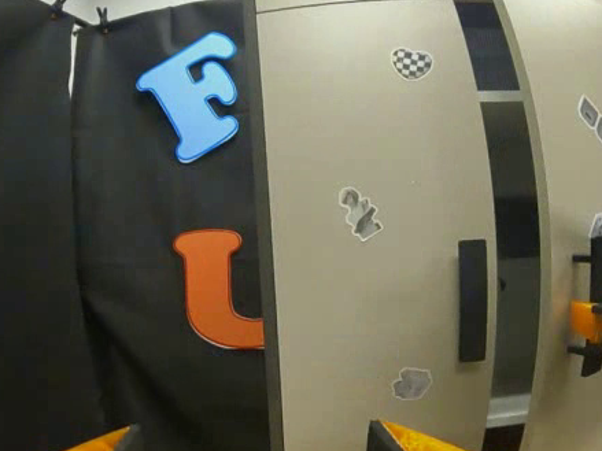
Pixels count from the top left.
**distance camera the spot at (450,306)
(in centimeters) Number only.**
45.5

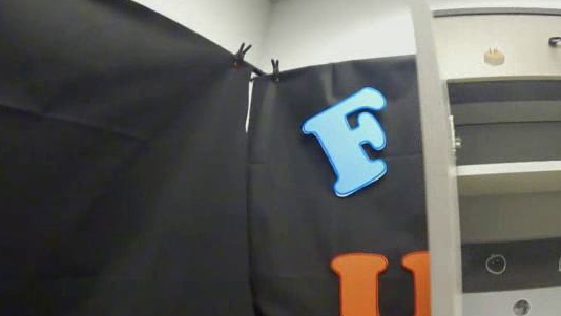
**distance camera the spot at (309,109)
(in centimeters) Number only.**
95.8

